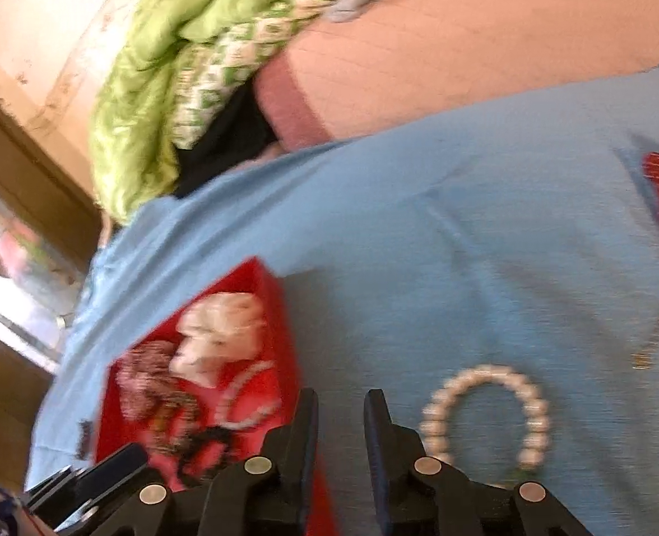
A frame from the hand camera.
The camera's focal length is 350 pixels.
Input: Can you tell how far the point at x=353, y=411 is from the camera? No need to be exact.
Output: 20 cm
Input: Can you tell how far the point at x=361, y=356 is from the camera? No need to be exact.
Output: 22 cm
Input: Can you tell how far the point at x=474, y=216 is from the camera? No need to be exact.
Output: 24 cm
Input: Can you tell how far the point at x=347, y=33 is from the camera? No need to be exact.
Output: 39 cm
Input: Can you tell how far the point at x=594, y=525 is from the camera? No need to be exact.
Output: 8 cm
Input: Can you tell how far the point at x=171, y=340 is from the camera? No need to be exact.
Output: 33 cm
